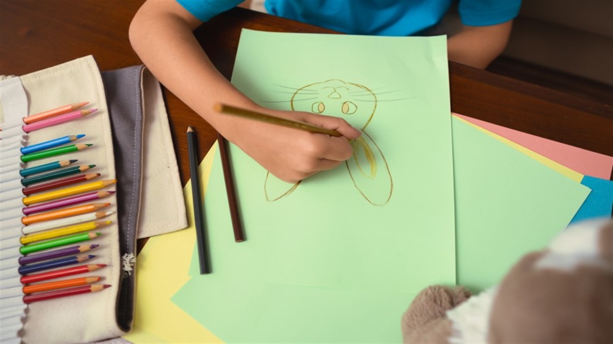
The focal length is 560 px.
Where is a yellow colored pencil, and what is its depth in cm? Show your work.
Pixel: (67, 191)
Edges: (23, 203), (116, 181)
Apparent size = √((116 - 23)² + (203 - 181)²) = 96 px
Real size ≈ 10.7 cm
Depth = focal length × real size / apparent size = 560 × 10.7 / 96 = 62.4 cm
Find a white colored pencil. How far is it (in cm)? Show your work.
Pixel: (64, 222)
Edges: (21, 231), (113, 211)
Apparent size = √((113 - 21)² + (231 - 211)²) = 94 px
Real size ≈ 10.4 cm
Depth = focal length × real size / apparent size = 560 × 10.4 / 94 = 62.0 cm
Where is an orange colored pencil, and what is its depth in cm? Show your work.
Pixel: (62, 213)
Edges: (21, 221), (110, 204)
Apparent size = √((110 - 21)² + (221 - 204)²) = 91 px
Real size ≈ 10.0 cm
Depth = focal length × real size / apparent size = 560 × 10.0 / 91 = 61.5 cm
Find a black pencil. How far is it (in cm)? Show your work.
Pixel: (197, 201)
Edges: (190, 126), (204, 273)
Apparent size = √((204 - 190)² + (273 - 126)²) = 148 px
Real size ≈ 16.9 cm
Depth = focal length × real size / apparent size = 560 × 16.9 / 148 = 63.9 cm
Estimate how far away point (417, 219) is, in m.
0.625
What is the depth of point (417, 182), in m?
0.639
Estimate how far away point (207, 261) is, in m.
0.625
